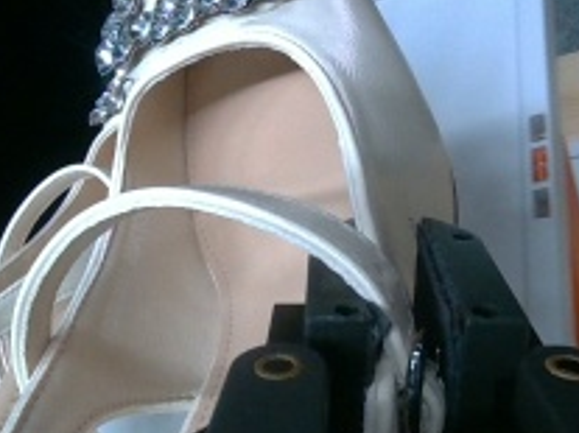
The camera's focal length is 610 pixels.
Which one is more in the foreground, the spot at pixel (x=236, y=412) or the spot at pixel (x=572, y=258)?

the spot at pixel (x=236, y=412)

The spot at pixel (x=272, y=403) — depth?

~2.6 in

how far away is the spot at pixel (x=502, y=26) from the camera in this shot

~8.3 in

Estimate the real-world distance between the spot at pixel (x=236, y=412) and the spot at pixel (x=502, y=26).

~7.4 in

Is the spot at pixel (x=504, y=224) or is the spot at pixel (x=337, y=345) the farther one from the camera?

the spot at pixel (x=504, y=224)

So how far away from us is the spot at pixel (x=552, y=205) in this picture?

~6.8 in

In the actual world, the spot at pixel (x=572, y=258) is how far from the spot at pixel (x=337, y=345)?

~4.9 in

